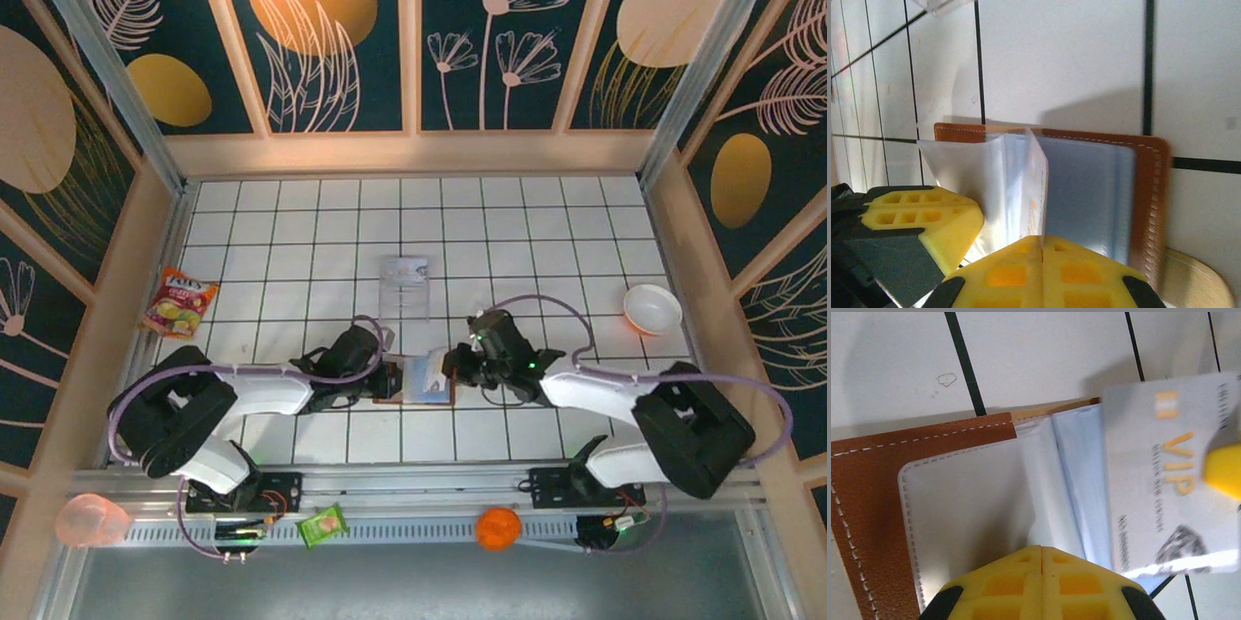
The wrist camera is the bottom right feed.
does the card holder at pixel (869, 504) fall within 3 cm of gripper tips No
